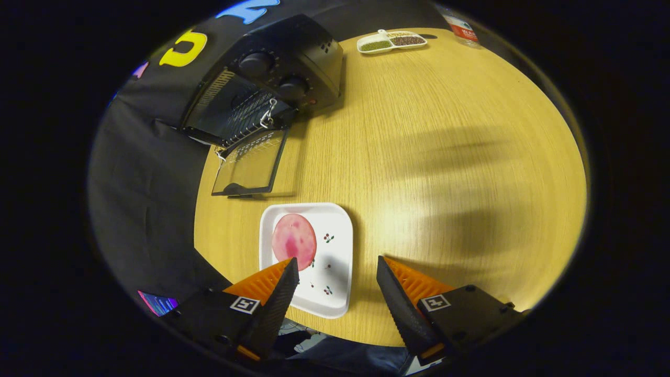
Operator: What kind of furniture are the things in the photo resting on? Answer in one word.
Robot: Table
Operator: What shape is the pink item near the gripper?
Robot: Round and flat
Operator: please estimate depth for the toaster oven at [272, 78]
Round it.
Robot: 15 centimeters
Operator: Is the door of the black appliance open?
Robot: Yes, it's open.
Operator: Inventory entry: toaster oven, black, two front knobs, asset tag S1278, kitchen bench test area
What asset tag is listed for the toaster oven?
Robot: S1278
